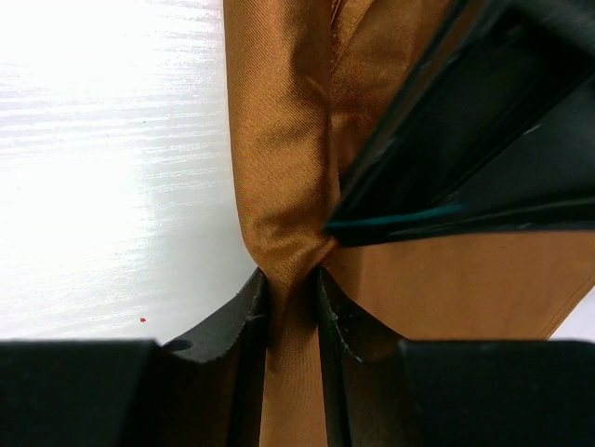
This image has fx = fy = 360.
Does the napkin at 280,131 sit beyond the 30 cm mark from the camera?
No
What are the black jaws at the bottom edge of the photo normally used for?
Gripping and holding things
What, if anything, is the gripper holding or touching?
It is pinching a fold of orange-brown fabric.
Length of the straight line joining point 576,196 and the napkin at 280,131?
About 9 cm
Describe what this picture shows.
A close-up of black gripper jaws at a folded orange-brown cloth on a white surface, with a blurry dark object at the upper right.
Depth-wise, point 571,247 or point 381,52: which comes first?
Point 381,52
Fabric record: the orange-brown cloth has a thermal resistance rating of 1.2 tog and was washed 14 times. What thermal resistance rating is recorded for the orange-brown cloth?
1.2 tog
